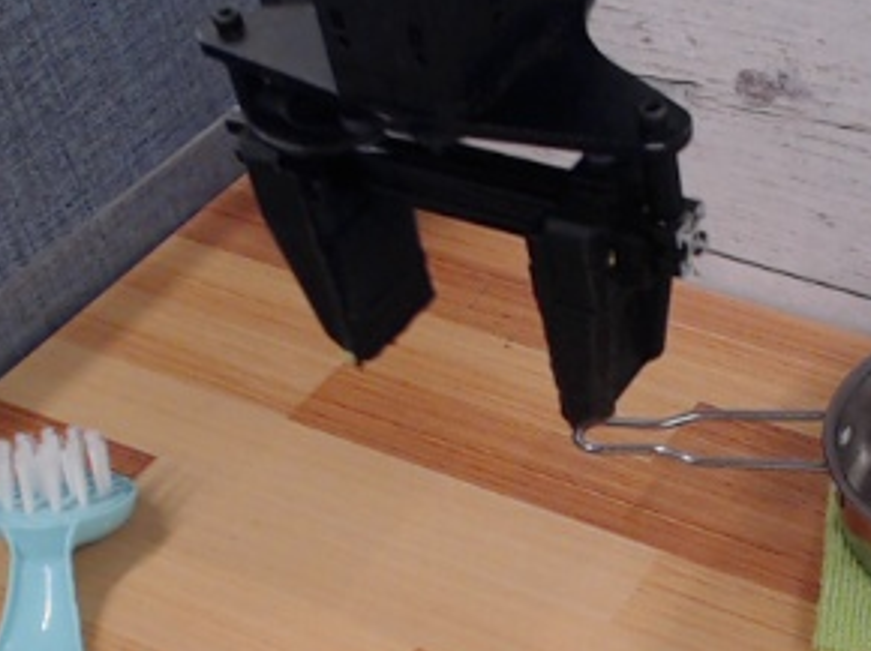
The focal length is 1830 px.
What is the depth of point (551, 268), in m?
0.322
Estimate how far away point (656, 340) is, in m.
0.358
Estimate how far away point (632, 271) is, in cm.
32.8
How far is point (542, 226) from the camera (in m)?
0.320
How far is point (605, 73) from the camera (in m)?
0.317
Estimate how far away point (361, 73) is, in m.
0.316
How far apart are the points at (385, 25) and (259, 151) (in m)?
0.049
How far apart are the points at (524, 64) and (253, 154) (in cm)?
5.7
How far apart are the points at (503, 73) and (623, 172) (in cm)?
2.8
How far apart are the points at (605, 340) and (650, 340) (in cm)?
2.9
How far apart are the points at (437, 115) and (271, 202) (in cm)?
5.1
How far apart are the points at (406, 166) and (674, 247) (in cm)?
5.7
